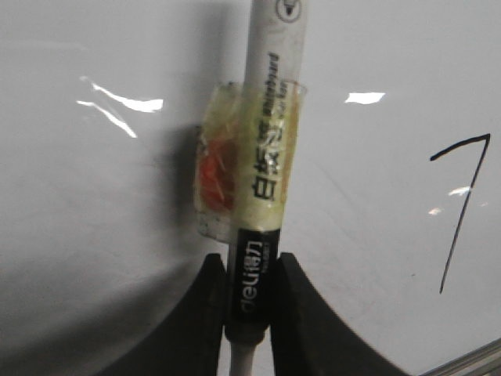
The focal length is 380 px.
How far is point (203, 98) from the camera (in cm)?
13.2
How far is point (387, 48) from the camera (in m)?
0.162
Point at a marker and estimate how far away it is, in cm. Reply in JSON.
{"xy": [274, 93], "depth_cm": 9.2}
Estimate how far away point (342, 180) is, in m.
0.168
